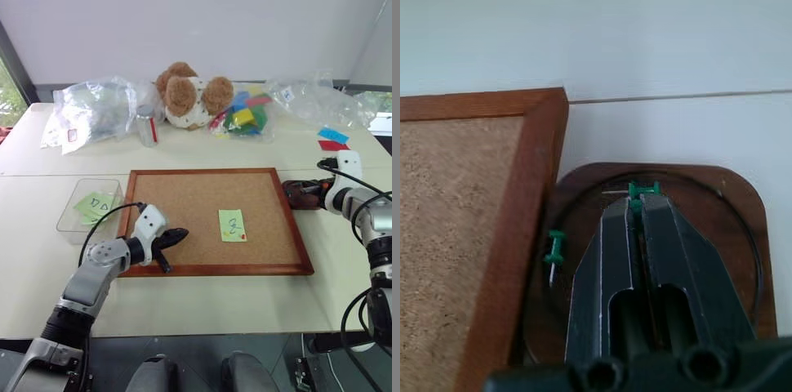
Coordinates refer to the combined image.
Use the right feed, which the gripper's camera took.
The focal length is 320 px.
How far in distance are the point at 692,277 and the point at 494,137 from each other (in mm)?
131

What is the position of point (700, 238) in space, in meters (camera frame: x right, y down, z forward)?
(0.023, 0.009, 0.072)

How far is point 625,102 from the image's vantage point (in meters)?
0.200

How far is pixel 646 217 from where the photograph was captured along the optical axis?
78 millimetres

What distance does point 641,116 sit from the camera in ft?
0.630

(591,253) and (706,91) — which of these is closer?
(591,253)

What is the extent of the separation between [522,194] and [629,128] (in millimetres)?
79

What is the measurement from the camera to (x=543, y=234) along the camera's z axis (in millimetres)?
134

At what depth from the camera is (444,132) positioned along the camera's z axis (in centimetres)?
17.0

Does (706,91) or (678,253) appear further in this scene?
(706,91)

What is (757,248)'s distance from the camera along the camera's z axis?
12.8 cm

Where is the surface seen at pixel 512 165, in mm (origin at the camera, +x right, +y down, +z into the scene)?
(-39, -14, 151)

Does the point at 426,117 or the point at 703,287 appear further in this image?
the point at 426,117

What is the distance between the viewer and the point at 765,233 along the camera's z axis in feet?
0.429

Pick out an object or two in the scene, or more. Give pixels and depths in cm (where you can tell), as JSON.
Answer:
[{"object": "tray", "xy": [741, 245], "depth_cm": 13.0}, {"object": "green pushpin", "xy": [644, 190]}, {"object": "cork board", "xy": [431, 212], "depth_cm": 14.5}]

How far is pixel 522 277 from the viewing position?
4.85 inches

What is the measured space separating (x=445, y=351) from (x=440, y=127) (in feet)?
0.373
